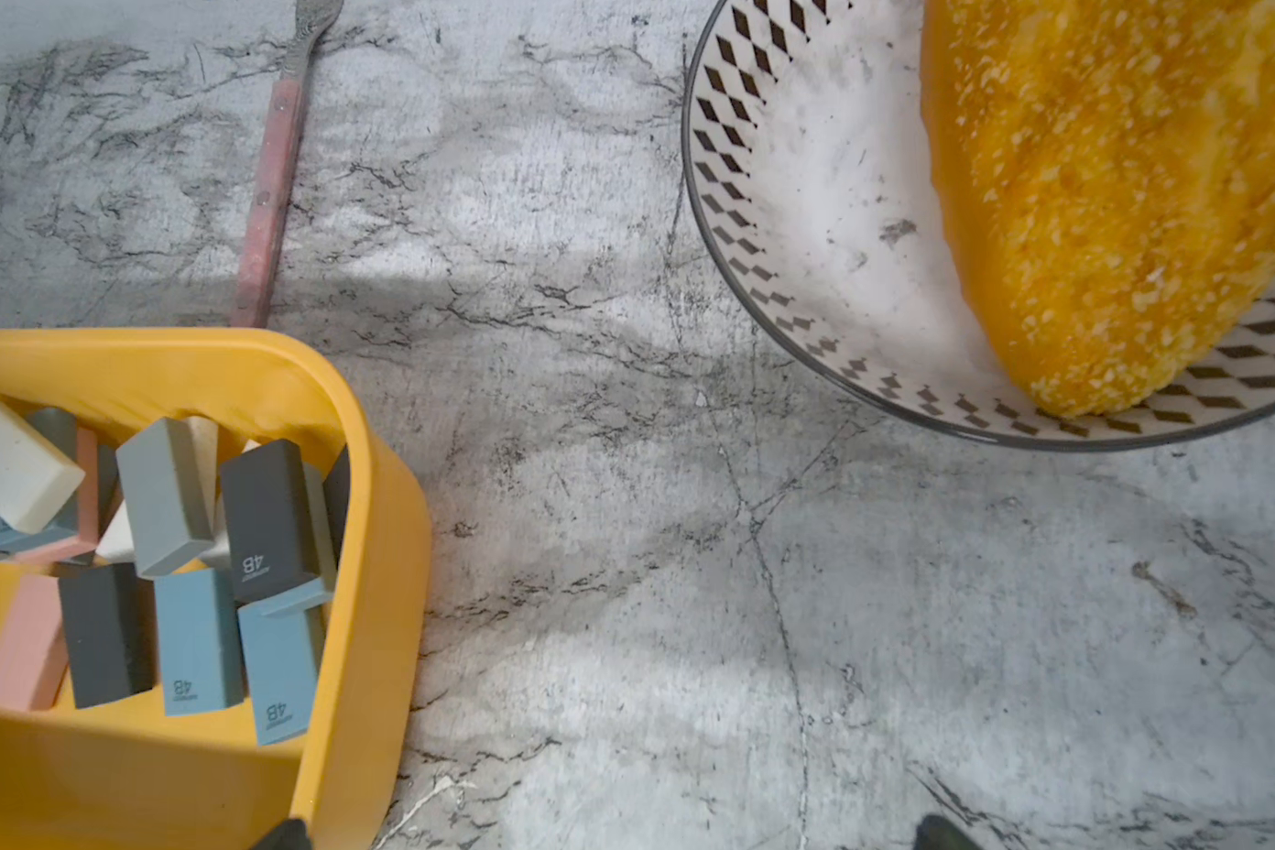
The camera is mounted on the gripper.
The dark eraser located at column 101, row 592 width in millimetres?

26 mm

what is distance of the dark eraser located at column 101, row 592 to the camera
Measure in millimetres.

217 mm

